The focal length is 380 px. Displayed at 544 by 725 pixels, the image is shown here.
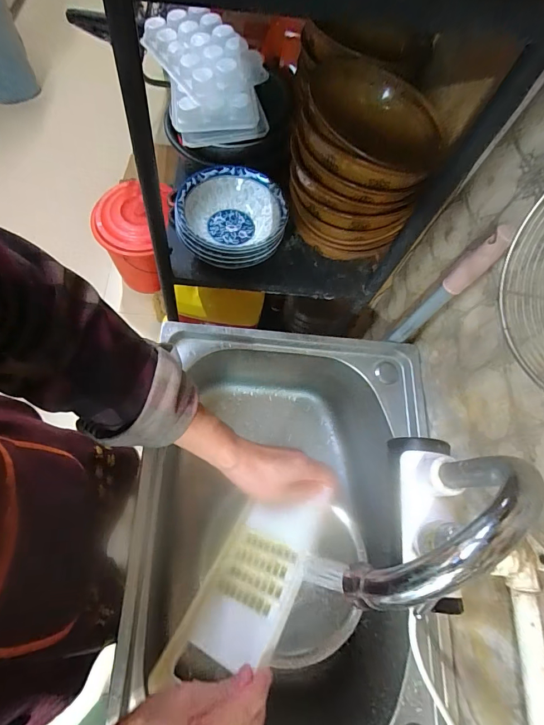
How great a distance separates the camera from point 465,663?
48.7cm

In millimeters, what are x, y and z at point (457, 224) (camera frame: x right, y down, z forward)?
(239, -186, 541)

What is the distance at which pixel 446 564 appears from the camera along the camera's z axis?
8.83 inches

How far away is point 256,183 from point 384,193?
0.234 meters

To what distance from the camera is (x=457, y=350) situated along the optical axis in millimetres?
527

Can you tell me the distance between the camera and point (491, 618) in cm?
43.7

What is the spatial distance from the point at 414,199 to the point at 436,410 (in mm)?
291

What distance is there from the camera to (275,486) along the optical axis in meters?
0.435

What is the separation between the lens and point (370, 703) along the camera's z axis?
0.518 metres

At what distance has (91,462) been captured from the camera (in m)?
0.530

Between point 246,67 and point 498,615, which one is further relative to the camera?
point 246,67

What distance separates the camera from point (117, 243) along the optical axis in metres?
1.291

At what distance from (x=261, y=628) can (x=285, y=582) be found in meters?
0.048

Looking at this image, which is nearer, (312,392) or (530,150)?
(530,150)

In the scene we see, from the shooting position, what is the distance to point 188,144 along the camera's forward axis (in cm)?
59.8

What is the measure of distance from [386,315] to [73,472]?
0.593 metres

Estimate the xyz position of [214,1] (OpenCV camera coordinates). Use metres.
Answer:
(-0.048, -0.283, 0.290)

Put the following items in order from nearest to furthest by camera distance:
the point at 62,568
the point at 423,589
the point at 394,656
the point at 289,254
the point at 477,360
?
1. the point at 423,589
2. the point at 62,568
3. the point at 477,360
4. the point at 394,656
5. the point at 289,254

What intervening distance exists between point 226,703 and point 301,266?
60.4 cm

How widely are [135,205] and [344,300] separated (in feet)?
2.958

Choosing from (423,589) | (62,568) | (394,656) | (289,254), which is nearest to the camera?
(423,589)

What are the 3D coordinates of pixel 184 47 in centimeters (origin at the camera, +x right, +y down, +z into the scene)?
(-14.6, -50.4, 58.7)

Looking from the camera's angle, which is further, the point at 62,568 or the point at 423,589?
the point at 62,568
